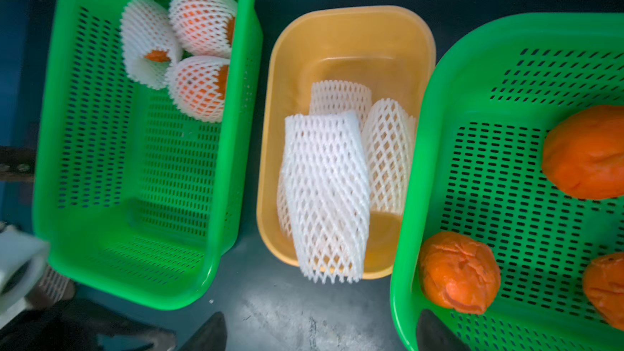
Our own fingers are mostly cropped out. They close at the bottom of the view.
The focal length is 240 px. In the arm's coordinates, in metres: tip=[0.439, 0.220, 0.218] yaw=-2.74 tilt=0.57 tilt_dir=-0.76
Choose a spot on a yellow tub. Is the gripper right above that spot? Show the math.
Yellow tub: pixel (344, 27)
Going straight down, the gripper lands at: (351, 262)
Offset right in the picture ~ -0.012 m
Offset up in the picture ~ 0.227 m
Picture right, in the arm's axes = (cos(yaw), sin(yaw)) = (cos(-2.74), sin(-2.74)) = (-0.920, -0.391)
Picture up, in the arm's axes = (-sin(yaw), cos(yaw)) = (0.391, -0.920)
Move = offset right * picture right + offset up * picture up = -0.012 * (-0.920, -0.391) + 0.227 * (0.391, -0.920) = (0.100, -0.204) m
New position = tip + move = (0.439, 0.220) + (0.100, -0.204) = (0.539, 0.016) m
Length of the move = sqrt(0.100**2 + (-0.204)**2) = 0.227 m
Lined up (within 0.02 m)? 0.227 >= 0.02, so no
